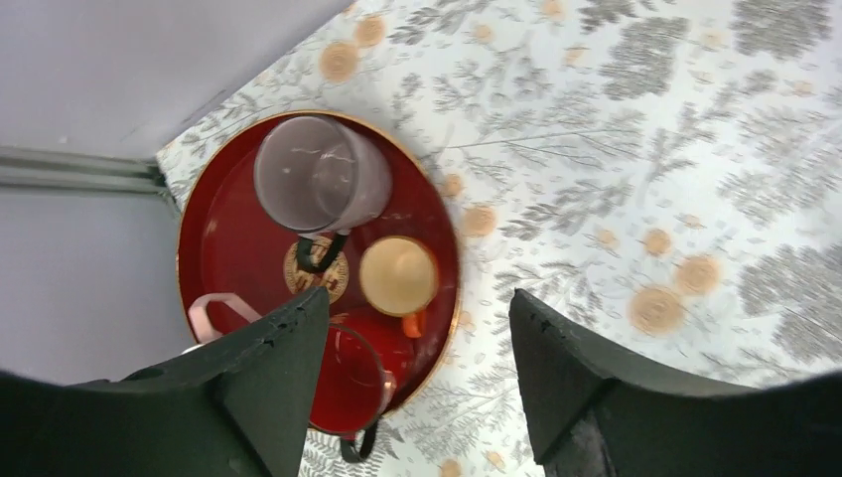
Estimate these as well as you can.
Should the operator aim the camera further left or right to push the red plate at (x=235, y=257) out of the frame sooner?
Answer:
Right.
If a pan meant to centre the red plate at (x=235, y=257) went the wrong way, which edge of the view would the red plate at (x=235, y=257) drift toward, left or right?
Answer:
Left.
